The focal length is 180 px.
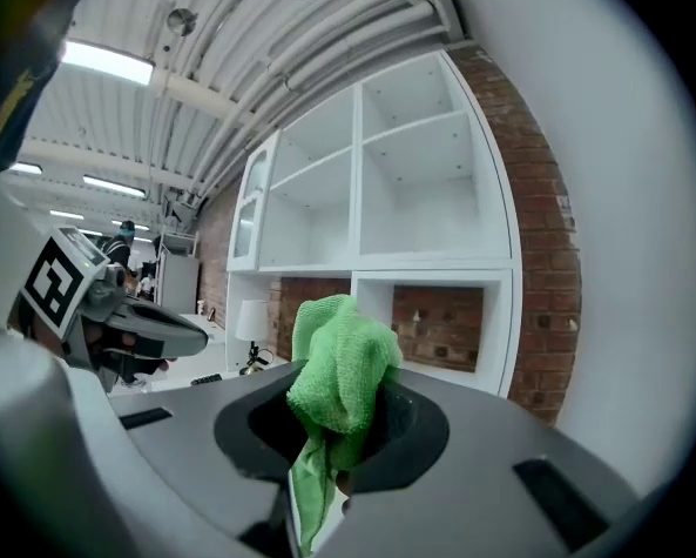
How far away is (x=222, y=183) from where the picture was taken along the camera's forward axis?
191.6cm

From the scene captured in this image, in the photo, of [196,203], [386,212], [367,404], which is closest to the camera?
[367,404]

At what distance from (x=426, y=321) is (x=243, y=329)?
0.734 meters

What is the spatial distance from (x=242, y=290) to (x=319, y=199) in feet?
1.875

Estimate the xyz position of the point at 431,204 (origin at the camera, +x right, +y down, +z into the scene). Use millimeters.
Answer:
(267, -233, 514)

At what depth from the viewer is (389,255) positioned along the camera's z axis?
329 mm

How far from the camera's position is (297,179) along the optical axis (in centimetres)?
54.4

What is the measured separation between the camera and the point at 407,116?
518 mm

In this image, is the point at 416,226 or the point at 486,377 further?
the point at 416,226

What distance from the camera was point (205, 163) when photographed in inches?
56.07

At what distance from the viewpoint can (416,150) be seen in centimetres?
38.7

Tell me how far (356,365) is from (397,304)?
56.9 cm

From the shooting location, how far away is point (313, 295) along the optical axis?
0.846m

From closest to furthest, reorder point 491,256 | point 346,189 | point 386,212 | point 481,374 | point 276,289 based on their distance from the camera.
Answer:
1. point 491,256
2. point 481,374
3. point 386,212
4. point 346,189
5. point 276,289

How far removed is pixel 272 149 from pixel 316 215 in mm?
352

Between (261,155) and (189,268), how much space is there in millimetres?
2630

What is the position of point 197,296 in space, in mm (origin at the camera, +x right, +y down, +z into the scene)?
(-2376, 292, 2277)

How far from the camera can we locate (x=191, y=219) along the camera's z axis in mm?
2957

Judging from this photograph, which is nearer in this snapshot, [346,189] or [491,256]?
[491,256]

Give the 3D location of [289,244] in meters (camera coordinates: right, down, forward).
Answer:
(-0.244, -0.142, 0.705)

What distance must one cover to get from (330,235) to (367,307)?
1.415 feet

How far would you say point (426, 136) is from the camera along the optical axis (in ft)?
1.096
